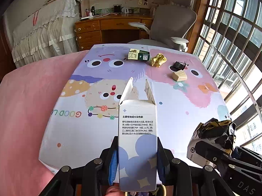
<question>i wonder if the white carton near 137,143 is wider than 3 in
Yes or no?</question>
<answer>no</answer>
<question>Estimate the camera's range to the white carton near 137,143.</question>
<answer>9.6 cm</answer>
